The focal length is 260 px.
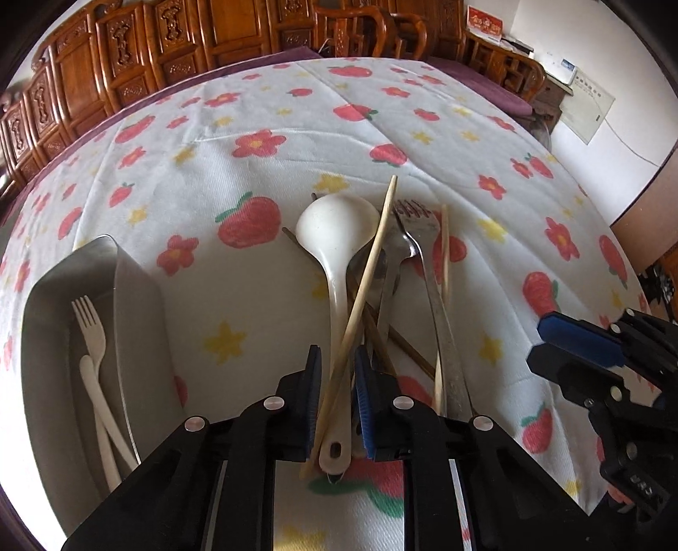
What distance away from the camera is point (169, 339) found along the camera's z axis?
0.14 meters

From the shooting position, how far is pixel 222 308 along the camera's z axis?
5.85 inches

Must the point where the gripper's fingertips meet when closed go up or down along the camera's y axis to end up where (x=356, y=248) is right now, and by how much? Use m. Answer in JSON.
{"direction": "up", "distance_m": 0.057}

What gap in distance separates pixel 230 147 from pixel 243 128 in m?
0.04

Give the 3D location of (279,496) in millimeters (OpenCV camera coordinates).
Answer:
(-32, 111, 104)

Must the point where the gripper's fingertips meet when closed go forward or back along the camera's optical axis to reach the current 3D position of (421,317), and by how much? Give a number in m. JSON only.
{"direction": "forward", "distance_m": 0.023}

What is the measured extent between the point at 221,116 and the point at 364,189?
8.91 inches

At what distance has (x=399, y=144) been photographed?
232 millimetres

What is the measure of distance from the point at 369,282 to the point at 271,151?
0.17 metres

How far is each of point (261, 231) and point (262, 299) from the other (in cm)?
5.2

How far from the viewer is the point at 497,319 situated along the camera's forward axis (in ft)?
0.51

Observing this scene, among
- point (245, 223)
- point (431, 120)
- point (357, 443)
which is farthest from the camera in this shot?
point (431, 120)

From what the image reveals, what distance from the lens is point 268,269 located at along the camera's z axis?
0.530ft

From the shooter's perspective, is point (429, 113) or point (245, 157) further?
point (429, 113)

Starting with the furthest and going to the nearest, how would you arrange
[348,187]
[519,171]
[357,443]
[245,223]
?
[519,171] > [348,187] > [245,223] > [357,443]

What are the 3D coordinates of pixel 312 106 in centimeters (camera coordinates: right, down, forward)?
(-3.3, -22.4, 26.3)

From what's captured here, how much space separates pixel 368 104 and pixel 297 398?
1.104 feet

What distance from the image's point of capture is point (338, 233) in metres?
0.14

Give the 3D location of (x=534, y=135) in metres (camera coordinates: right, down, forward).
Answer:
(1.174, -0.918, 1.025)

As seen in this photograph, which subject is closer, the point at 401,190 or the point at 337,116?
the point at 401,190

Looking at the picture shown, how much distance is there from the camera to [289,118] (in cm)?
24.6

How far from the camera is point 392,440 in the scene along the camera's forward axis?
0.07 metres

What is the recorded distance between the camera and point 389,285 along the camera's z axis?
154 millimetres

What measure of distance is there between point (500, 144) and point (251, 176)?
0.32 meters

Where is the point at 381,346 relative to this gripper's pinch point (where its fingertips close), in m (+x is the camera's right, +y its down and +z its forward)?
(0.024, -0.003, 0.008)

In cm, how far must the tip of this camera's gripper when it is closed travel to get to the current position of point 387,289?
5.0

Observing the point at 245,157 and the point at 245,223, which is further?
the point at 245,157
